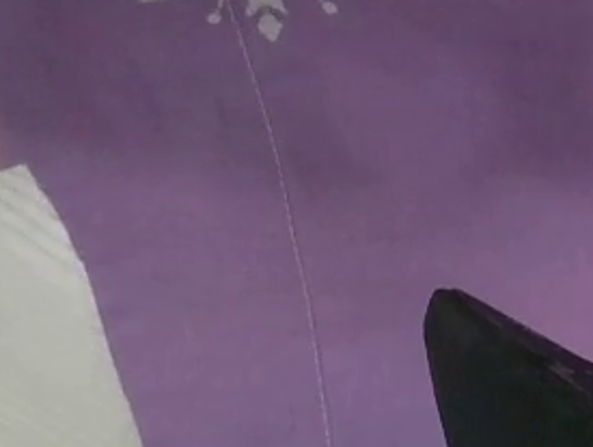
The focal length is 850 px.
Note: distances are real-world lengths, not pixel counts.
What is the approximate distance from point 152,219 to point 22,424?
0.077 meters

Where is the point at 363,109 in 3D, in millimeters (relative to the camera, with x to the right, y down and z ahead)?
(13, -22, 167)

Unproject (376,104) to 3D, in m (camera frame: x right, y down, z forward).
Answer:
(0.015, -0.023, 0.167)

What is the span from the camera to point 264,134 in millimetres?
170

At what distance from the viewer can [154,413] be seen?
0.214 metres

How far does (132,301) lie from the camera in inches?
7.67

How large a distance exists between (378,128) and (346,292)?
41 mm

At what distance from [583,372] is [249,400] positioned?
4.53 inches

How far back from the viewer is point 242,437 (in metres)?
0.218

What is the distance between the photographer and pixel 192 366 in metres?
0.205

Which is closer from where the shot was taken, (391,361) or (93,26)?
(93,26)

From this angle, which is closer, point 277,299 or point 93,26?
point 93,26

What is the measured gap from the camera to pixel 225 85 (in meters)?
0.164

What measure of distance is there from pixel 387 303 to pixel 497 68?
5.8 centimetres

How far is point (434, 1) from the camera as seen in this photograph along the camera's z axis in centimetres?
15.6

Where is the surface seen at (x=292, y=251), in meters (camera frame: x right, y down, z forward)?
(-0.001, 0.006, 0.186)

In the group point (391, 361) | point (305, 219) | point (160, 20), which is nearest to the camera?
point (160, 20)

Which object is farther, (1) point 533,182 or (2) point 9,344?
(2) point 9,344

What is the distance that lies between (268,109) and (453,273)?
5.5 cm

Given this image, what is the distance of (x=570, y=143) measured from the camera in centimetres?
17.2

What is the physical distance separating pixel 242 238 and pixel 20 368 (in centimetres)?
7.0

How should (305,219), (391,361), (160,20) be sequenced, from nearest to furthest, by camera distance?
(160,20) < (305,219) < (391,361)

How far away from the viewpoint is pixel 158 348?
20.3 cm
